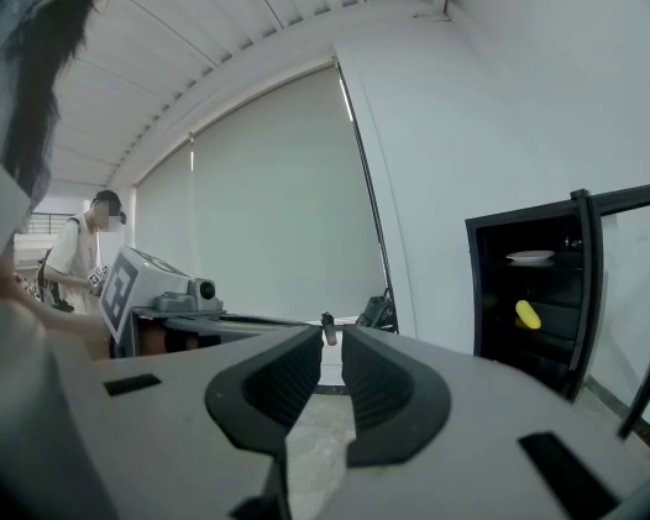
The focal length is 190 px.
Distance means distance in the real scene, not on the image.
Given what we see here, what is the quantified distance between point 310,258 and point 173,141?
230.7cm

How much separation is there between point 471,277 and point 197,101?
8.999 feet

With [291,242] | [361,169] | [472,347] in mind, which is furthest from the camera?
[291,242]

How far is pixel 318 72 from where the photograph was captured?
1.140 meters

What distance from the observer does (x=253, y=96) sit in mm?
1322

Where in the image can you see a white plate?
(530, 257)

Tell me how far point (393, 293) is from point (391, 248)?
0.255 m

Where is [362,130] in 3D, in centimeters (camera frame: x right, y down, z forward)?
(21.9, -76.8, 93.6)

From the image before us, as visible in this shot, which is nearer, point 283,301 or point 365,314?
point 365,314

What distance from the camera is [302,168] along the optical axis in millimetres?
1318

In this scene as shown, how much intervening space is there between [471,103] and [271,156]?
1503 mm

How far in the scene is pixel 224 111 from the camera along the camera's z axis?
1.413 meters

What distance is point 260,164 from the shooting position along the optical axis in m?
1.417

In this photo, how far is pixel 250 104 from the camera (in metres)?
1.370

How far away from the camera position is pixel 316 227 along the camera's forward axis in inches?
53.34

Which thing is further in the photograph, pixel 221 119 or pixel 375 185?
pixel 221 119

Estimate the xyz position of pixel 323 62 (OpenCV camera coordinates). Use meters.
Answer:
(-0.043, -1.642, 1.062)

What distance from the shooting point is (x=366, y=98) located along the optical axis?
89.1 cm
